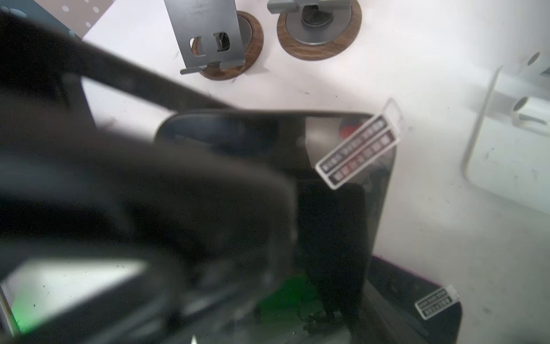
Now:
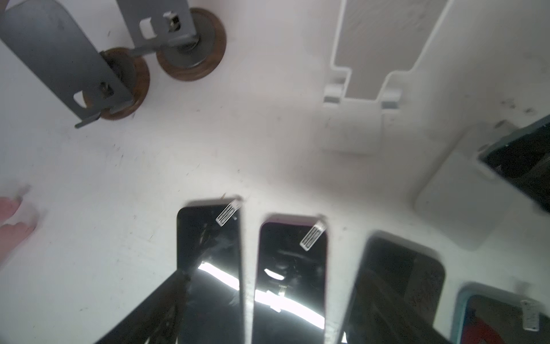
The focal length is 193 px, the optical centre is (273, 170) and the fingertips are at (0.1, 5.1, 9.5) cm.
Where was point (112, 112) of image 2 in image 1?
[221, 68]
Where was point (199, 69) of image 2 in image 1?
[322, 49]
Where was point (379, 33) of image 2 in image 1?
out of view
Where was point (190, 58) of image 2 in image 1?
[314, 36]
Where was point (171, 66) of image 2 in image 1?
[291, 38]
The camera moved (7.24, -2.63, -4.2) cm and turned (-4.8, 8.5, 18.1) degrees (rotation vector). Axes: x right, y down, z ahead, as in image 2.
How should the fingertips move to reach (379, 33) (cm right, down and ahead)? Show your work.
In image 1: out of view, so can't triangulate
Depth by eye ≈ 13.7 cm
Right of the camera ≈ 7.5 cm
Down from the camera ≈ -9.1 cm
Offset = (right, down, depth) − fingertips = (7.5, -9.1, 13.7) − (0.1, 5.1, 9.5) = (7.4, -14.2, 4.2) cm
Between the fingers? no
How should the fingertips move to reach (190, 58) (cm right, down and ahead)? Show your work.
In image 1: (314, 36)
Lens distortion: small
Without the rotation = (314, 36) rotated by (4.8, -8.5, -18.1) degrees = (238, 9)
Shift in y = 9 − 58 = -49 px
Pixels from centre = 9 − 170 = -161 px
Depth = (focal length × move down − pixels from centre × move ahead) / shift = (193 × (-2.63) − (-161) × (-4.2)) / (-49) = (-507.59 − 676.2) / (-49) = -1183.79 / (-49) = 24.2 cm
Right of the camera ≈ -10.3 cm
Down from the camera ≈ -13.1 cm
Offset = (right, down, depth) − fingertips = (-10.3, -13.1, 24.2) − (0.1, 5.1, 9.5) = (-10.4, -18.2, 14.7) cm
Between the fingers? no
